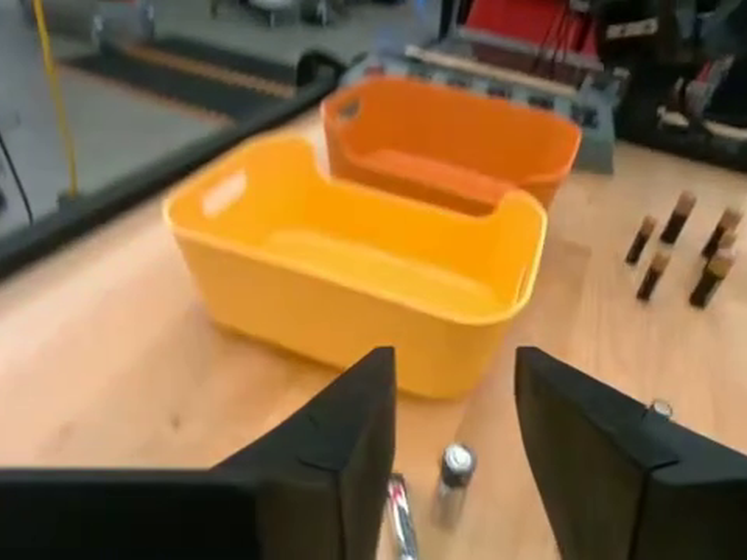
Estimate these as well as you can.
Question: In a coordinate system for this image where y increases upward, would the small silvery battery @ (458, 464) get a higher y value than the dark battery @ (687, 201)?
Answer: no

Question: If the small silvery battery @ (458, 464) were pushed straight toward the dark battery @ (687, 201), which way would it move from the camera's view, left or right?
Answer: right

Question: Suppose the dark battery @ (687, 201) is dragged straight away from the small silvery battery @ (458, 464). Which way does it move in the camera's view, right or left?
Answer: right

